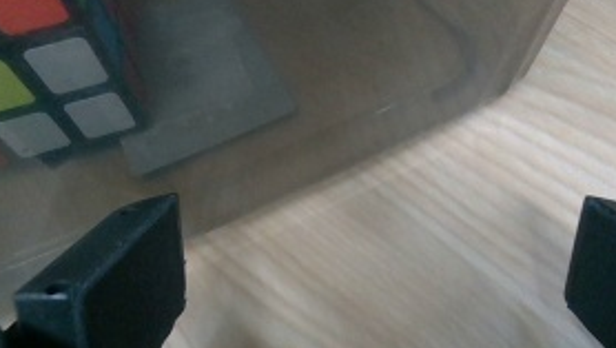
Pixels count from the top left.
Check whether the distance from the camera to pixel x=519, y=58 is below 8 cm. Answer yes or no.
no
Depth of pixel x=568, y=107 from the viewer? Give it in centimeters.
14.2 cm
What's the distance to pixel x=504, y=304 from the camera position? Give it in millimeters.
111 mm
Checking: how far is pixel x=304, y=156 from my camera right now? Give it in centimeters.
13.0 cm
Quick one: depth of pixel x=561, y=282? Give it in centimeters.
11.2 cm
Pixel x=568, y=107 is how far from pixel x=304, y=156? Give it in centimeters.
8.1 cm
